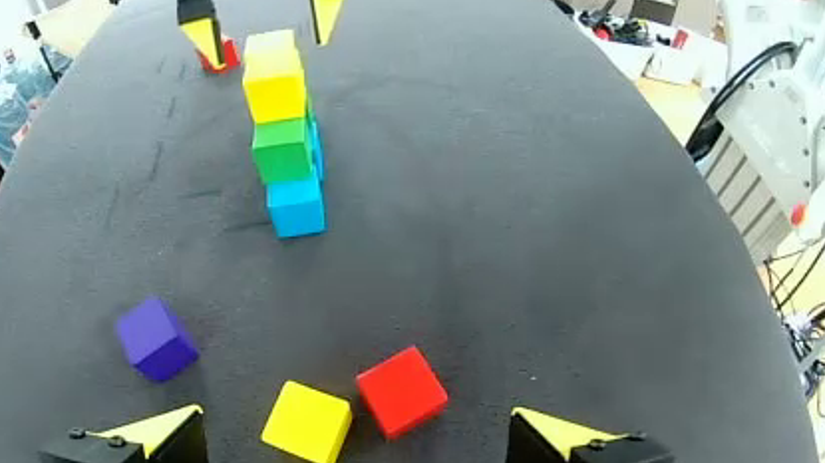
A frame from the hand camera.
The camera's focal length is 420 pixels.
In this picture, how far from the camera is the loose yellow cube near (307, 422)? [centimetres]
Depth: 17.2cm.
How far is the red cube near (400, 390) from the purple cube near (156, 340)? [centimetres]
12.5cm
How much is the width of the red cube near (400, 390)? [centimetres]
It measures about 3.3cm.
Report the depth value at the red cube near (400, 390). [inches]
The red cube near (400, 390) sits about 7.0in away.
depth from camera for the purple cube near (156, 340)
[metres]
About 0.196m.
